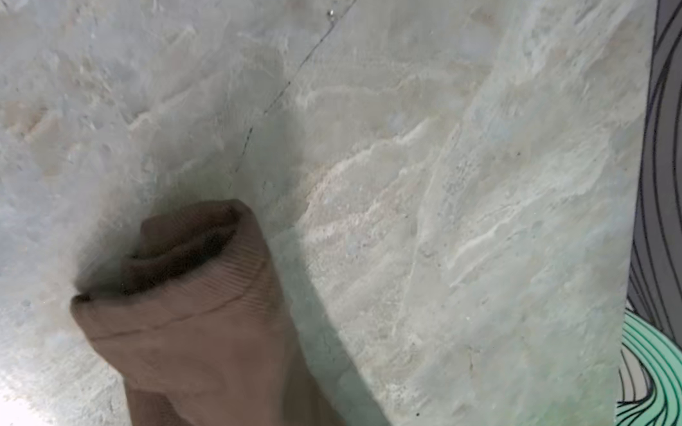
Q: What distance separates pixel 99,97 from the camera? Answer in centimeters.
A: 12.2 cm
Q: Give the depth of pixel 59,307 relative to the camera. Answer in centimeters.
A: 14.1 cm
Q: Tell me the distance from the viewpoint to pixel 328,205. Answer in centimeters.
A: 18.5 cm
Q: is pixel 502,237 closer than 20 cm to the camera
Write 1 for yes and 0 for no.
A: 0
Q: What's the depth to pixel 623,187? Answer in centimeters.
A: 29.6 cm
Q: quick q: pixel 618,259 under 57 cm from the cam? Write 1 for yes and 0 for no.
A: 1
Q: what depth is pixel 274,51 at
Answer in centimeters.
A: 14.5 cm
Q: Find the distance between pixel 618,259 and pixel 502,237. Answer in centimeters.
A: 12.8 cm
